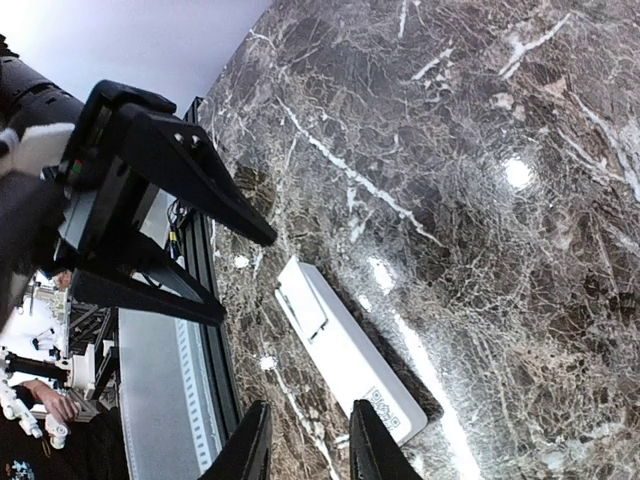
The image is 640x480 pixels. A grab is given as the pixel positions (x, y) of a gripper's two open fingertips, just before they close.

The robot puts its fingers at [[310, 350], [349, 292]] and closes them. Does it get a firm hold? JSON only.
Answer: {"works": true}

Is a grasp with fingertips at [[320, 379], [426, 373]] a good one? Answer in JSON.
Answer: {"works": true}

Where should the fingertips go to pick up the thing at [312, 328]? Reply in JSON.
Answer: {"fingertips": [[305, 361], [355, 278]]}

